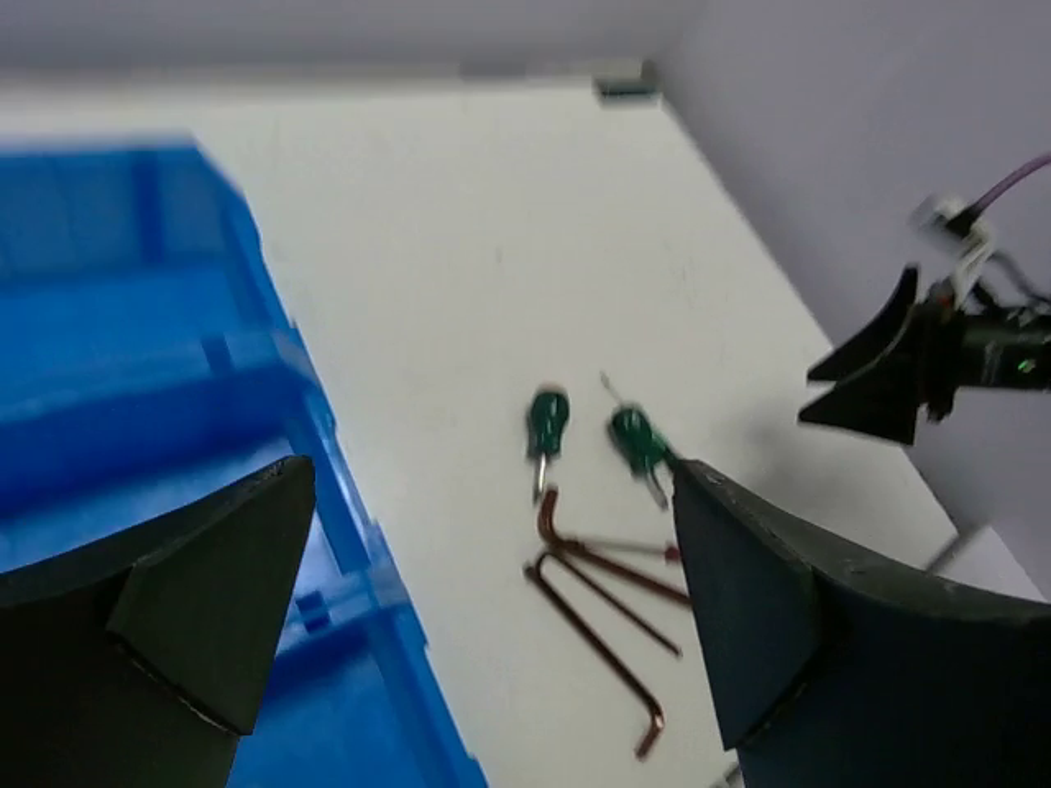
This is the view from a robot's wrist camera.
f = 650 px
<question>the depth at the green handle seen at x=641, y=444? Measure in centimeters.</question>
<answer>56.6cm</answer>
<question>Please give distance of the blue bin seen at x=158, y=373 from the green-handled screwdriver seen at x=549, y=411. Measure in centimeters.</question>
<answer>29.8cm</answer>
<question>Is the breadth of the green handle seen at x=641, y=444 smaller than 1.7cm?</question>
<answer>nope</answer>
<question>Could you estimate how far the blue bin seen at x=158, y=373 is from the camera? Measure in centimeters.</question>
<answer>33.9cm</answer>
